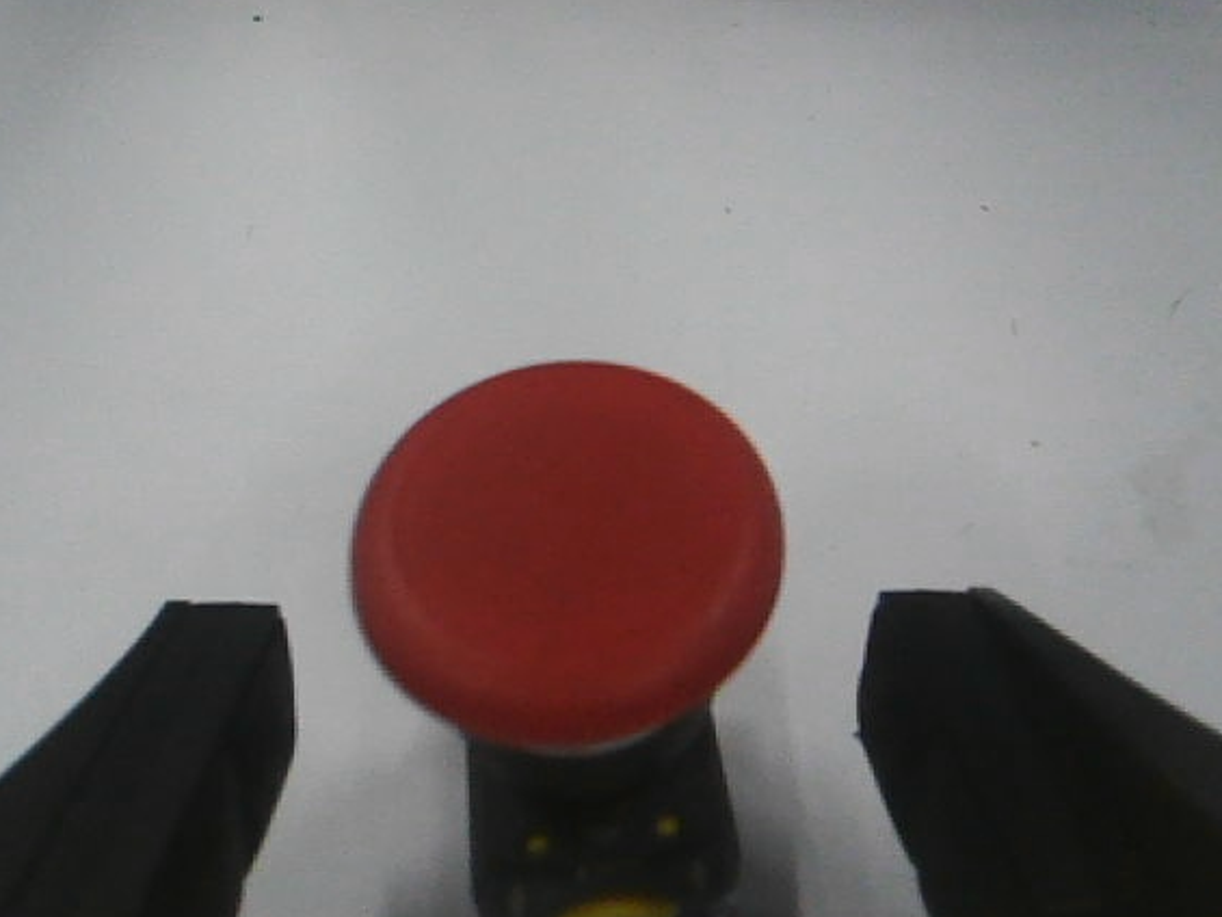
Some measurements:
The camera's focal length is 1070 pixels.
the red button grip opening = 0.037 meters
